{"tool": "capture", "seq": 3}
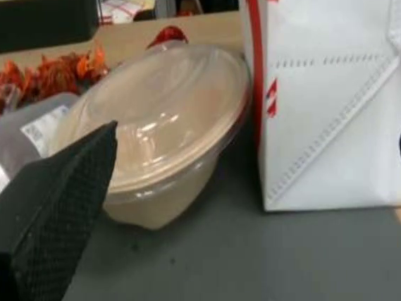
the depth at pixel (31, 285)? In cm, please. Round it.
8 cm
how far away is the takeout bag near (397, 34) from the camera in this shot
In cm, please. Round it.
22 cm
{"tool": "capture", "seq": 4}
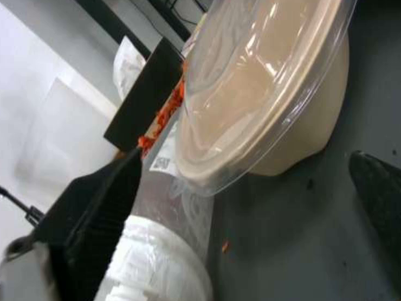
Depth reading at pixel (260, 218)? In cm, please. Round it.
19 cm
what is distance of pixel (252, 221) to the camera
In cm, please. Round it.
20 cm
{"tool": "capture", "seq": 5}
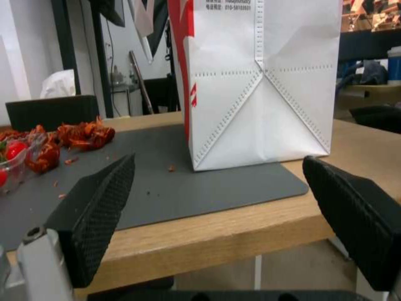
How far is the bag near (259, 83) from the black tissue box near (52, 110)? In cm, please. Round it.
67 cm
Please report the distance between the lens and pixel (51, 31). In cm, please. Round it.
86 cm
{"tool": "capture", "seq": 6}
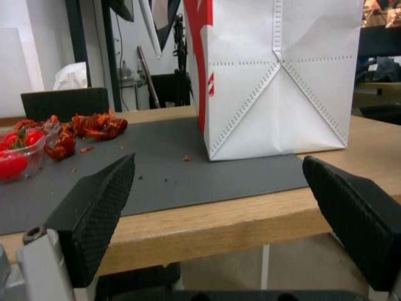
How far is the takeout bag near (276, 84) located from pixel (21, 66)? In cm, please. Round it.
82 cm
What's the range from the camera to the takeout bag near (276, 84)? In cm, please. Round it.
26 cm
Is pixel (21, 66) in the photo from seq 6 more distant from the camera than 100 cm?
nope
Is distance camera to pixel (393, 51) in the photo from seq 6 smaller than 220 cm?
yep
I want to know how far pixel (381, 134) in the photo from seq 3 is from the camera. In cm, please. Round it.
24 cm
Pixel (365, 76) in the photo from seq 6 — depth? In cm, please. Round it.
103 cm
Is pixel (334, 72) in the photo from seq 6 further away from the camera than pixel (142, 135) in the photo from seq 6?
nope
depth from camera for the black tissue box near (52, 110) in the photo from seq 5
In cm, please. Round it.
64 cm
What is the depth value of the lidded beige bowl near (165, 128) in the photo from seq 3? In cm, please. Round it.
26 cm
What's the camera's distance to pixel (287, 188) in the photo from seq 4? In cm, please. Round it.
18 cm
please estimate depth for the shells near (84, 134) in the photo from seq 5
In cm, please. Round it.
49 cm
